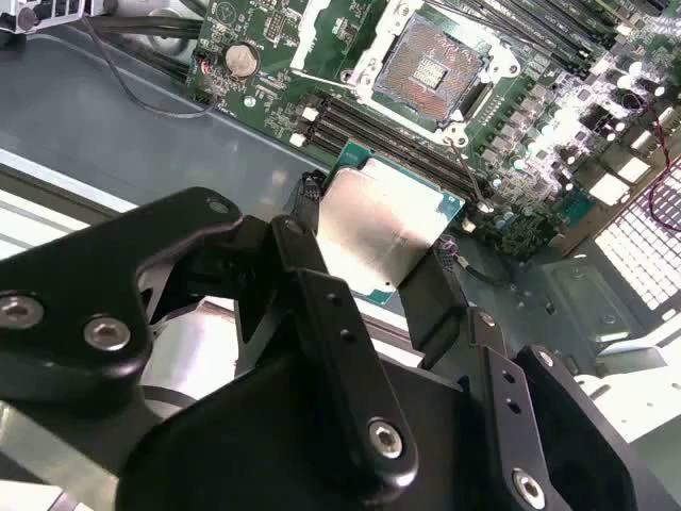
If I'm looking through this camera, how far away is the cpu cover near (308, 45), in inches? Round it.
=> 9 inches from the camera.
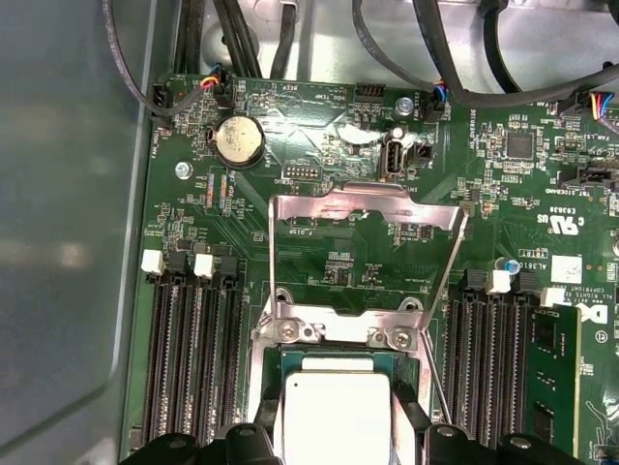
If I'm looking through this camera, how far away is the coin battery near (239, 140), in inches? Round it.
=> 6 inches from the camera.
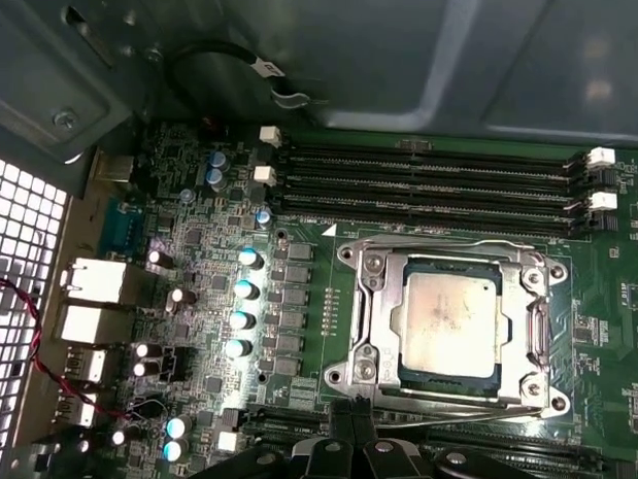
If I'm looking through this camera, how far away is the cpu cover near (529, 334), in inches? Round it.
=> 7 inches from the camera.
